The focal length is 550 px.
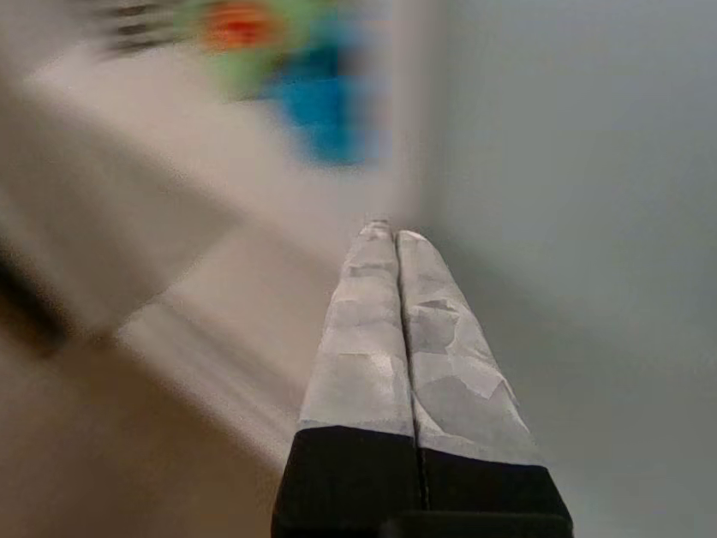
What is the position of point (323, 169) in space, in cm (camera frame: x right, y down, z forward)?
(-3.3, -9.0, 49.3)

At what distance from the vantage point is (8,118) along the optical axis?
2.027ft

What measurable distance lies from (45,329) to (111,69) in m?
0.608

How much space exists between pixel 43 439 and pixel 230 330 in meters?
0.374

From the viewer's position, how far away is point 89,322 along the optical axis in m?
0.942

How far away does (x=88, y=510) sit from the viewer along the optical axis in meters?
0.850

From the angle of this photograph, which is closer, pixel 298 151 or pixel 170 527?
pixel 298 151

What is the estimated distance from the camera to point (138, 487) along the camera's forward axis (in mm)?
868

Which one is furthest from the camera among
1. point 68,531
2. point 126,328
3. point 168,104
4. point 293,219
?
point 126,328

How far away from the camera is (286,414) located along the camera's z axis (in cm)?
85.5

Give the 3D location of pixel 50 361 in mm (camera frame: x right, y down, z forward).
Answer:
(-573, 173, 987)

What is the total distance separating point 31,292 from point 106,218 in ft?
0.965

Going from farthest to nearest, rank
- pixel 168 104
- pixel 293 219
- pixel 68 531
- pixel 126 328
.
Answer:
pixel 126 328
pixel 68 531
pixel 168 104
pixel 293 219

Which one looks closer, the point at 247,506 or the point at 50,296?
the point at 247,506

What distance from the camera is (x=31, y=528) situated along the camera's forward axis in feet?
2.745

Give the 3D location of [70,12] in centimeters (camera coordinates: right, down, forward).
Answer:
(-32.4, -28.9, 60.0)

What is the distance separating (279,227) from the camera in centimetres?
46.4

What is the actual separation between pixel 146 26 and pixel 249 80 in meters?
0.164

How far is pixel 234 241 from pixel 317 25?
582mm

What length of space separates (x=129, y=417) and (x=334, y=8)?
756 mm

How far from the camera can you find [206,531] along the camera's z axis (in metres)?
0.832

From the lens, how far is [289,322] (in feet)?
3.071

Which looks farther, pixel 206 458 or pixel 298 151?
pixel 206 458
